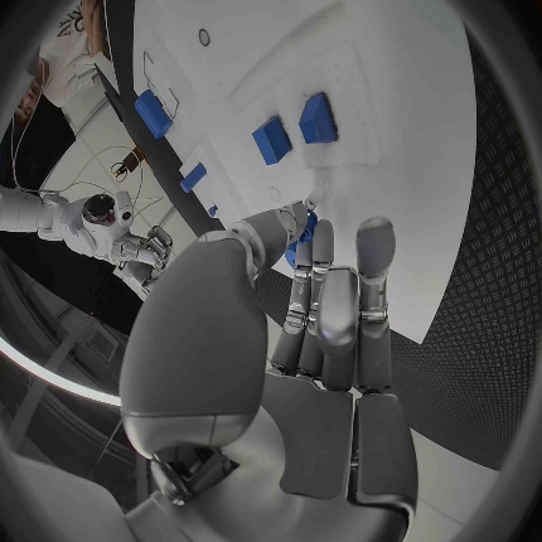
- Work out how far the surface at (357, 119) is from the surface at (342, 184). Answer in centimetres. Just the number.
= 4.0
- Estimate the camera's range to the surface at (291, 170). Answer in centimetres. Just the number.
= 12.6
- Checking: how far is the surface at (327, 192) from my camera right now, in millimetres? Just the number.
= 118
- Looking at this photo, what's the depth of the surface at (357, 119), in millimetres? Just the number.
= 68
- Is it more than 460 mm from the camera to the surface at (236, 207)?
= No
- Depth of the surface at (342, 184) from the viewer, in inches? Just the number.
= 4.1
